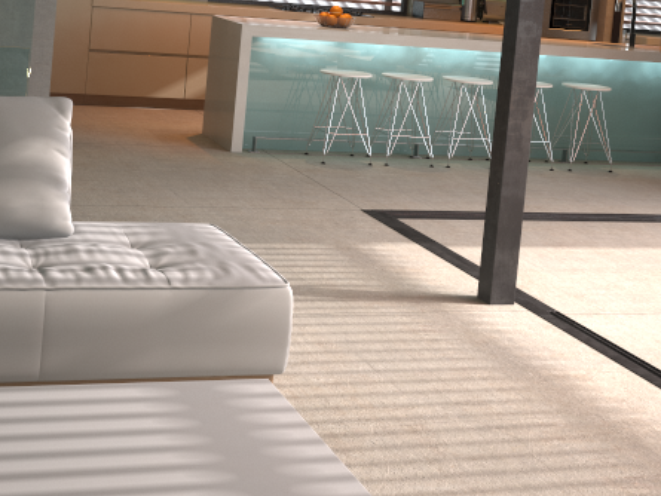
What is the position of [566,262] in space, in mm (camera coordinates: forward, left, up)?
(6892, -1220, -67)

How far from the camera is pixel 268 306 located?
428 centimetres

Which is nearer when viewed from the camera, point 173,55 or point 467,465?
point 467,465

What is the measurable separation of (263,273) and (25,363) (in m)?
0.80

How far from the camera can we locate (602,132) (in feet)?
32.5

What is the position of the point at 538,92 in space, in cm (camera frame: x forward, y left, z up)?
(967, -154, 114)

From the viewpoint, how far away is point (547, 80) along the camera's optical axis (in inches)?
398

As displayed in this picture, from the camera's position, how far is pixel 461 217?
25.3 ft

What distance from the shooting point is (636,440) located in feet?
14.4

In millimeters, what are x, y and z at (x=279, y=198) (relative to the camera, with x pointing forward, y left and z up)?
(7743, 295, 292)

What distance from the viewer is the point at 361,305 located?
565 cm

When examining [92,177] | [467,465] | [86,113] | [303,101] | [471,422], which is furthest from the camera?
[86,113]

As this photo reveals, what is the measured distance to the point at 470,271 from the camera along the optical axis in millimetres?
6402

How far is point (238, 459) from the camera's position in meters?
3.26

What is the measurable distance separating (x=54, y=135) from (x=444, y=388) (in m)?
1.62

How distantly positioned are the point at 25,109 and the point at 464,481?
196 centimetres

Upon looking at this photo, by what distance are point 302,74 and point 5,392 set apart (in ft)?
20.1

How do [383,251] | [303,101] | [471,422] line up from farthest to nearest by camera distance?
[303,101], [383,251], [471,422]

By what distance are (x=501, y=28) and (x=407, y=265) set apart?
602 centimetres

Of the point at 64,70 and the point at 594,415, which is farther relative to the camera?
the point at 64,70

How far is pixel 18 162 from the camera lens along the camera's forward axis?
4.54 meters

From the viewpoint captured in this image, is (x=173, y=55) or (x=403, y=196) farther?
(x=173, y=55)

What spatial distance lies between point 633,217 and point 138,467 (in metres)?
5.55
